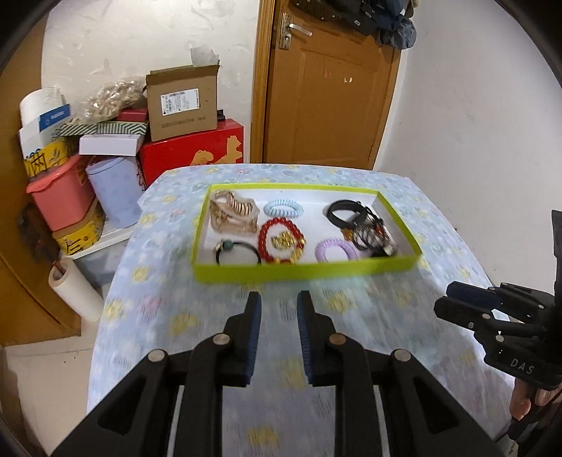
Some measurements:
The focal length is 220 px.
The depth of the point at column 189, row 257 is 0.244 m.
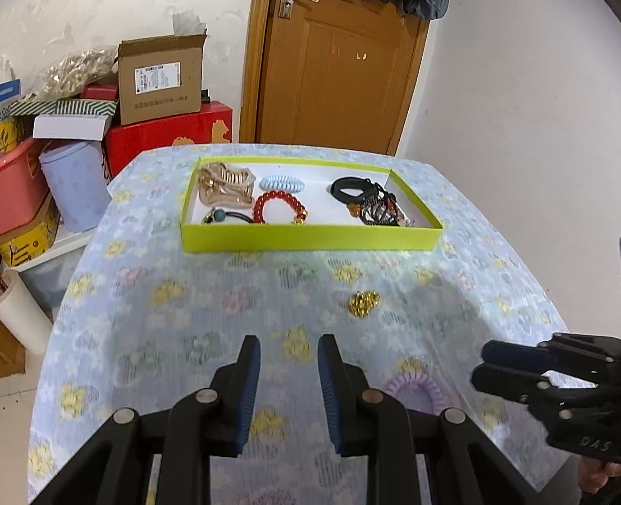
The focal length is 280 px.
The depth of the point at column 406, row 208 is 0.364 m.
